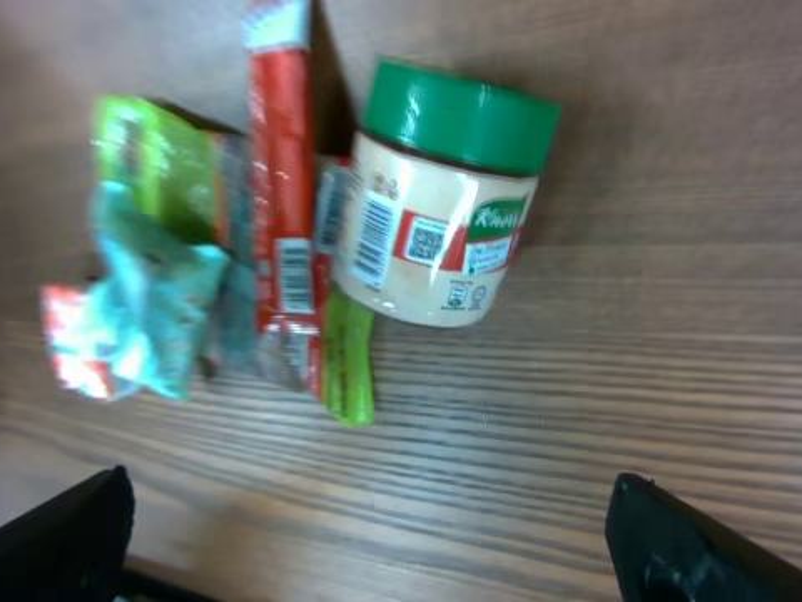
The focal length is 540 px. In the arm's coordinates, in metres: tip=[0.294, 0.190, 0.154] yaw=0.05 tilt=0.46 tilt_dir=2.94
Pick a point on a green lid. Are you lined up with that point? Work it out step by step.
Green lid: pixel (468, 122)
Where the gripper would land: (532, 275)
Gap right in the image ≈ -0.014 m
Gap up in the image ≈ 0.063 m
Image right, in the arm's axes = (cos(yaw), sin(yaw)) = (cos(0.05), sin(0.05)) = (0.999, 0.050)
Image up, in the arm's axes = (-sin(yaw), cos(yaw)) = (-0.050, 0.999)
Move = gap right × image right + gap up × image up = -0.014 × (0.999, 0.050) + 0.063 × (-0.050, 0.999) = (-0.017, 0.062) m
Target = tip + move = (0.294, 0.190) + (-0.017, 0.062) = (0.277, 0.252) m
Distance to move = √((-0.017)² + 0.062²) = 0.064 m
Lined up (within 0.02 m)? 0.064 ≥ 0.02, so no
